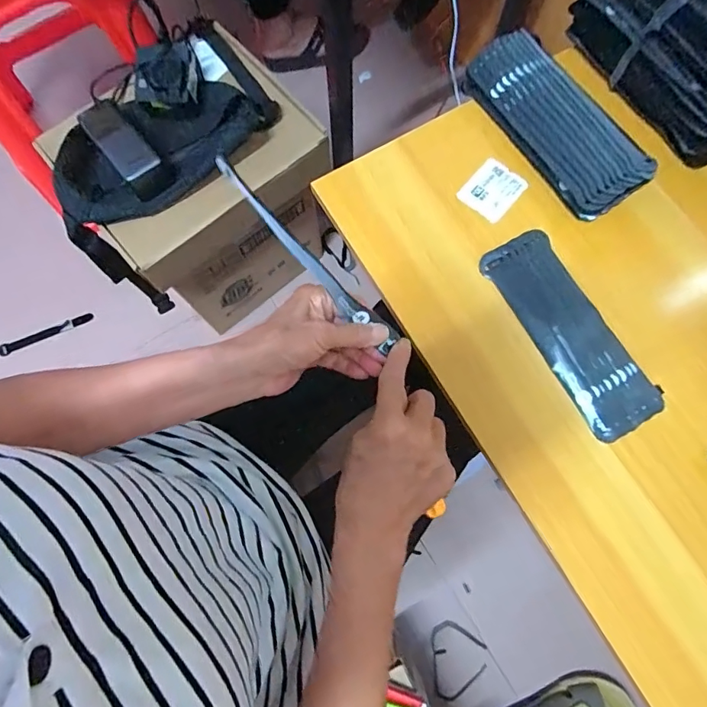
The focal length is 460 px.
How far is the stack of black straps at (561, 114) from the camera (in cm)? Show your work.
Edges: (480, 52), (623, 199)
Actual size ≈ 20.5 cm
Size in the image = √((623 - 480)² + (199 - 52)²) = 205 px
Distance = focal length × actual size / size in the image = 460 × 20.5 / 205 = 46.0 cm
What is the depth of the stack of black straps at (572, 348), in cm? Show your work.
Edges: (508, 241), (638, 427)
Actual size ≈ 20.9 cm
Size in the image = √((638 - 508)² + (427 - 241)²) = 227 px
Distance = focal length × actual size / size in the image = 460 × 20.9 / 227 = 42.4 cm
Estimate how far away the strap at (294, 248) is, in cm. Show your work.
Edges: (215, 162), (394, 345)
Actual size ≈ 19.3 cm
Size in the image = √((394 - 215)² + (345 - 162)²) = 256 px
Distance = focal length × actual size / size in the image = 460 × 19.3 / 256 = 34.7 cm
